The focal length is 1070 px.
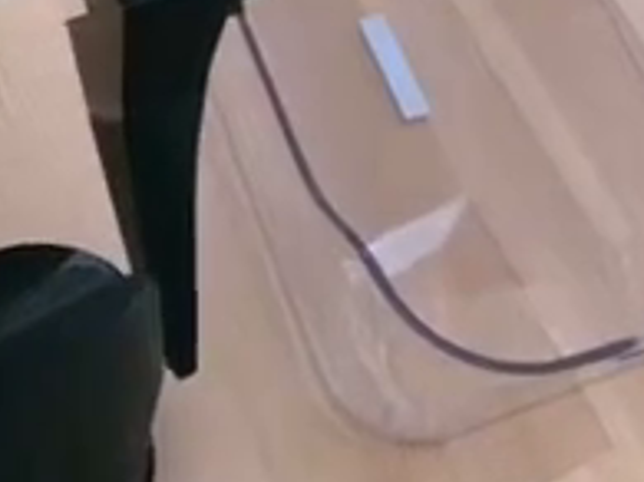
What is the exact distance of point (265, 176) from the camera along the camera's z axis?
338mm

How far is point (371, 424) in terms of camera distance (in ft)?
1.02

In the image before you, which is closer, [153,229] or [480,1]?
[153,229]

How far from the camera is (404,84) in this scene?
35.9cm

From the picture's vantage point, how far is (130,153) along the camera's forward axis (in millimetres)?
189

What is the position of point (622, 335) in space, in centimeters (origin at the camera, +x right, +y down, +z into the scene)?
(9.4, 2.9, 33.4)

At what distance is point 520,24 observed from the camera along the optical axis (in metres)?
0.38

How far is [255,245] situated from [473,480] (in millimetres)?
93

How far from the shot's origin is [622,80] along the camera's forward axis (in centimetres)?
37.4

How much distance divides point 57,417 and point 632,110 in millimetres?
320

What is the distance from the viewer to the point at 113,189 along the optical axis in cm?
20.8

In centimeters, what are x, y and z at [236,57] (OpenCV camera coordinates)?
(-2.8, -6.1, 35.3)

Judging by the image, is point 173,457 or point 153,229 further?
point 173,457

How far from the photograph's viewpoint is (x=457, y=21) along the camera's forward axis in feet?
1.23

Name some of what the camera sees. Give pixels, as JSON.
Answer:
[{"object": "clear tray", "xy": [599, 130]}]

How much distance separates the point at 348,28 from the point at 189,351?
18.6 cm

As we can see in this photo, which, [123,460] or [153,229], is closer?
[123,460]
